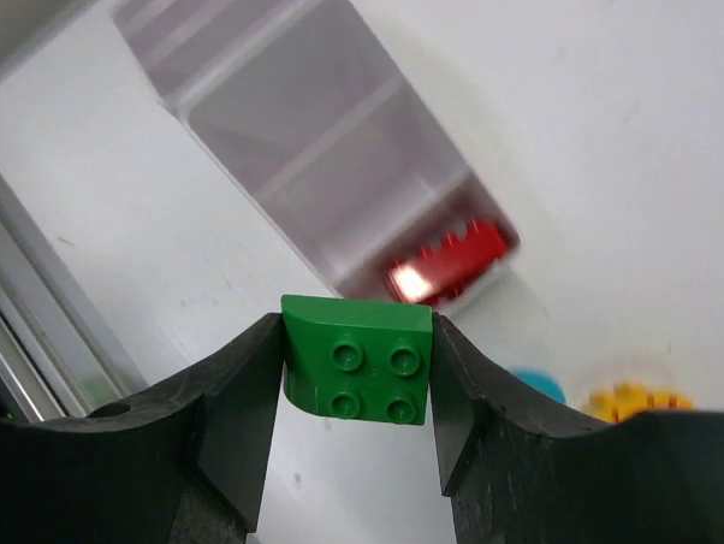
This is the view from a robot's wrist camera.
* **depth reading for pixel column 155, row 467:** 6.1cm
* **point-to-point distance pixel column 155, row 467–pixel column 398, row 358:** 8.0cm
* **depth of pixel column 219, row 10:** 23.6cm
* **range to pixel column 592, row 64:** 33.0cm
